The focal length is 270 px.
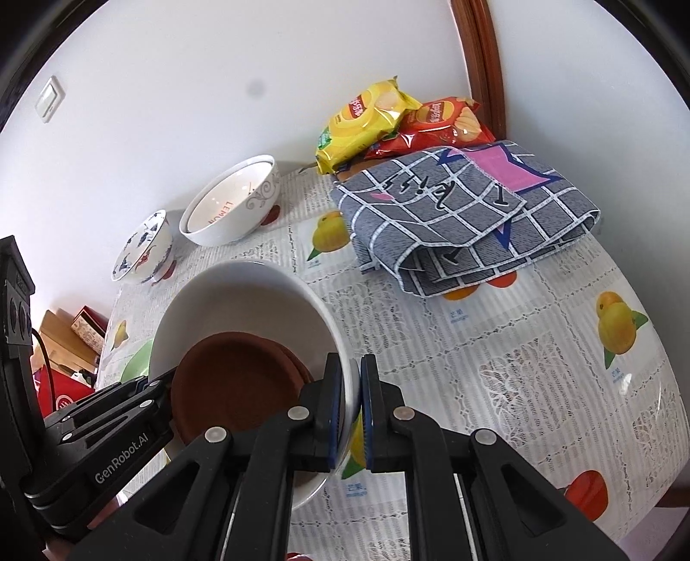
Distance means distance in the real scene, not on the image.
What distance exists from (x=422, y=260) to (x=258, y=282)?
157 millimetres

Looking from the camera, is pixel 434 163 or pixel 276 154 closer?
pixel 434 163

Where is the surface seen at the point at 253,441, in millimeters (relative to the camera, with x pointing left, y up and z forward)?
(30, -45, 69)

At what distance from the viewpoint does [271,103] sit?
376 millimetres

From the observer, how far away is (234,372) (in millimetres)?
117

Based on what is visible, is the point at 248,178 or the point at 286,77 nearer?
the point at 286,77

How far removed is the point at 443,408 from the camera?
18.5cm

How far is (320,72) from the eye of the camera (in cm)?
34.9

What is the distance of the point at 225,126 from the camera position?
0.383 meters

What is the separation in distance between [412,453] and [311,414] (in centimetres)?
3.3

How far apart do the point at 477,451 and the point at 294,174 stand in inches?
20.07

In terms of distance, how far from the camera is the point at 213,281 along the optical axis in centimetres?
12.9

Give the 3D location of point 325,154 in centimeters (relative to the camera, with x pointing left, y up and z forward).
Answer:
(3.9, 21.3, 36.6)

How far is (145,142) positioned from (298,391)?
564 mm

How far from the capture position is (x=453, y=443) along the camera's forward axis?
0.067 meters

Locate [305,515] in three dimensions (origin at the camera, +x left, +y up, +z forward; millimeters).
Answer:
(38, -186, 163)

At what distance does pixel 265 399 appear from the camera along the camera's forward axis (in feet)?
0.377

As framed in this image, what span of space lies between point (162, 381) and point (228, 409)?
0.133ft

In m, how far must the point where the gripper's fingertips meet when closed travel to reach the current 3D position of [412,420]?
0.058

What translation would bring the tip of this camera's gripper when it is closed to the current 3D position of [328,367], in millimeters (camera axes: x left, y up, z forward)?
(9, 8, -31)

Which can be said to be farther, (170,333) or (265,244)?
(265,244)

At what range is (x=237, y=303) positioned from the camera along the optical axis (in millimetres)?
139

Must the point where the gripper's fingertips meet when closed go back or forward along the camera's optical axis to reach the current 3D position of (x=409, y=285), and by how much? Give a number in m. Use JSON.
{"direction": "forward", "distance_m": 0.092}

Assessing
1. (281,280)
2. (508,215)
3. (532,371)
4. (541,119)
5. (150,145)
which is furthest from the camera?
(150,145)

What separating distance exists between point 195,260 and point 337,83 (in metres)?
0.414

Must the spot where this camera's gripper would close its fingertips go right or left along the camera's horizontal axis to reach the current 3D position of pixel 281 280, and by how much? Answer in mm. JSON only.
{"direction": "left", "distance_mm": 33}

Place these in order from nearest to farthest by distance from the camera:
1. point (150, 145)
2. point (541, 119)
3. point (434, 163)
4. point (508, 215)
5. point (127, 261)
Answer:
1. point (508, 215)
2. point (434, 163)
3. point (541, 119)
4. point (150, 145)
5. point (127, 261)
